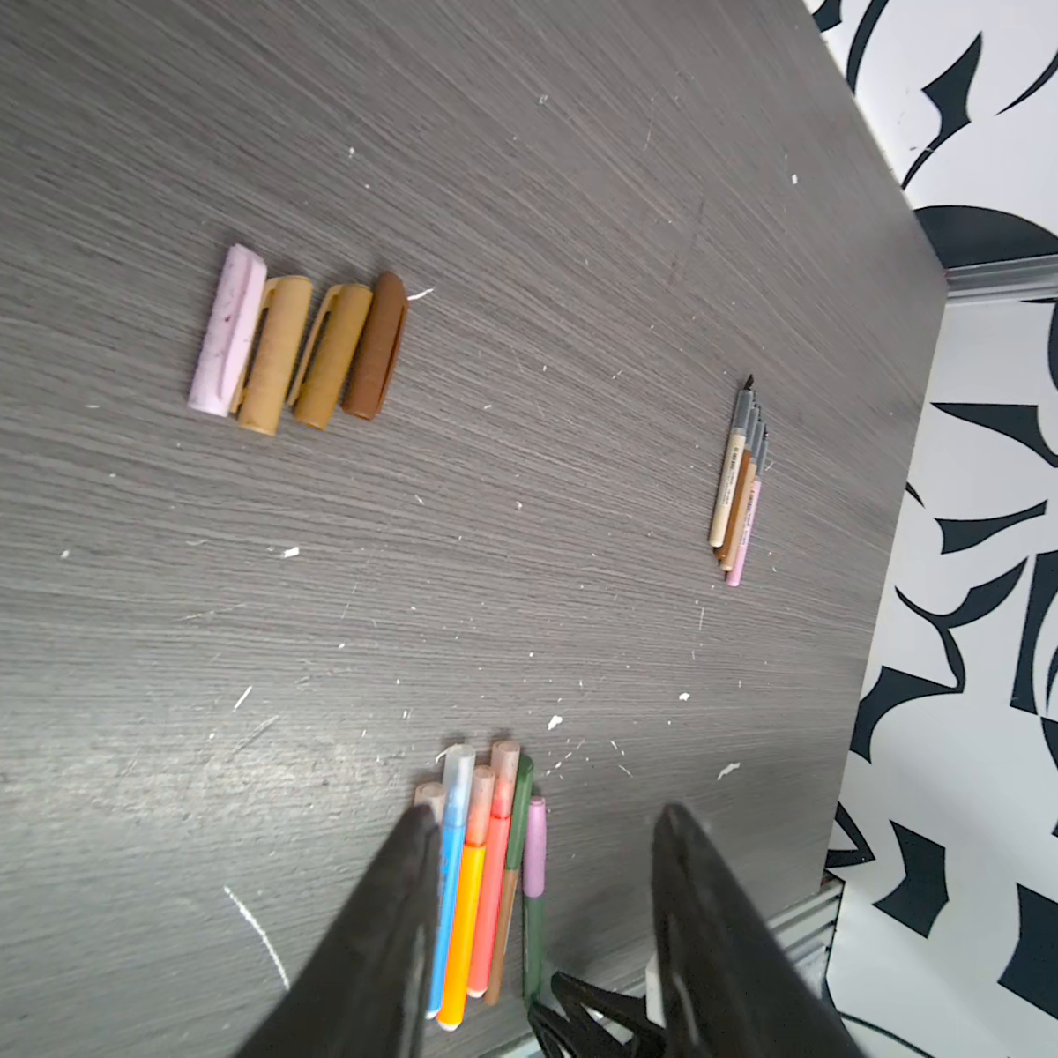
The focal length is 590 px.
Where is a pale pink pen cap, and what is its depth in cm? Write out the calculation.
Position in the image: (229, 336)
Edges: (209, 412), (251, 250)
Apparent size = sqrt((251 - 209)**2 + (412 - 250)**2) = 167 px
Real size ~ 5.5 cm
Depth = focal length * real size / apparent size = 590 * 5.5 / 167 = 19.4 cm
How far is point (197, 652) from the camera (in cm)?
22.5
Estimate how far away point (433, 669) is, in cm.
29.7
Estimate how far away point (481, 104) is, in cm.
27.7
